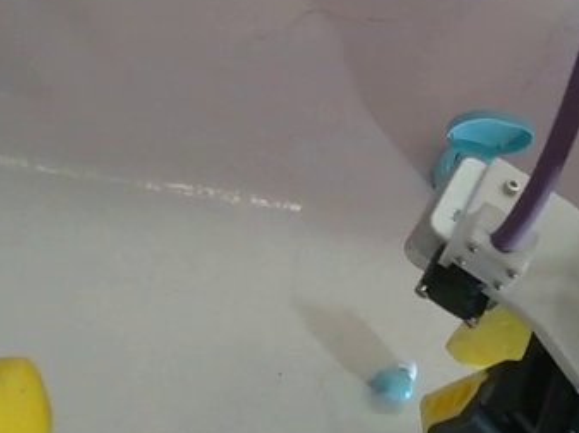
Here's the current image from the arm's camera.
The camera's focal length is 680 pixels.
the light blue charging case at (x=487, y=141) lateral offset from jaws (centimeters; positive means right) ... 7.2
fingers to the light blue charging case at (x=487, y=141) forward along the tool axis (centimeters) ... 33.4
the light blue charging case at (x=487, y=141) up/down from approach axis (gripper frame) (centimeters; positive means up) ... -12.4
